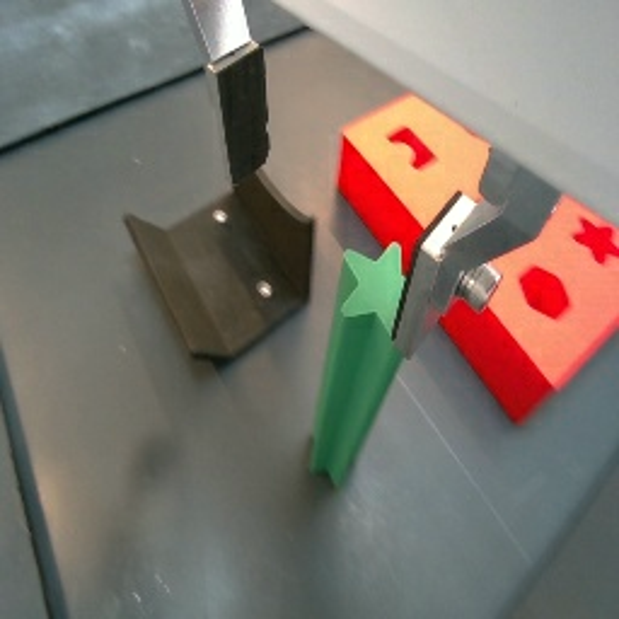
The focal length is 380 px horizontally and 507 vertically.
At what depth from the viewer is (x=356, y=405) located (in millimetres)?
193

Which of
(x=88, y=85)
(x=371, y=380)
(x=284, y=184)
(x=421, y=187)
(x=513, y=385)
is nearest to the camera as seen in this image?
(x=371, y=380)

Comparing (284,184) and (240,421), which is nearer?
(240,421)

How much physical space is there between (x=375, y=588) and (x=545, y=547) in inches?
4.48

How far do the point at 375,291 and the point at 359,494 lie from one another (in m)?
0.139

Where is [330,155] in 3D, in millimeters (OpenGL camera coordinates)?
(29, 122, -401)

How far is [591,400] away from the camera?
0.289m

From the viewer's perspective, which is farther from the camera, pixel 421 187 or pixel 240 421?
pixel 421 187

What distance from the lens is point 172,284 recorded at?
289mm

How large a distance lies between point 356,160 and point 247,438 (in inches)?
7.97

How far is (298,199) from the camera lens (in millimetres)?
371

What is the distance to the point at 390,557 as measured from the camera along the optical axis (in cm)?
23.7

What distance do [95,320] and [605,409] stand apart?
1.321 ft

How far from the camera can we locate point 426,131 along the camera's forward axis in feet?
1.128

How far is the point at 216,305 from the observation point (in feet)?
1.004

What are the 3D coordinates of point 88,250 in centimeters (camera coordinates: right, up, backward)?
(-19.1, 4.0, -33.4)

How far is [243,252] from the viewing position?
331 mm

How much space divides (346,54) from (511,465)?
0.413 m

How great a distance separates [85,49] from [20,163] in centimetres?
11.7

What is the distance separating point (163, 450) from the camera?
261 millimetres

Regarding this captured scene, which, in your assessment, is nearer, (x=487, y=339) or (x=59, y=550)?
(x=59, y=550)

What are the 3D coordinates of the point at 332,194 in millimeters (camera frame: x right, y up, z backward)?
(30, 86, -375)

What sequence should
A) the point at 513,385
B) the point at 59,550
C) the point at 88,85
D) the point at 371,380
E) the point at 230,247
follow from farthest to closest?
1. the point at 88,85
2. the point at 230,247
3. the point at 513,385
4. the point at 59,550
5. the point at 371,380
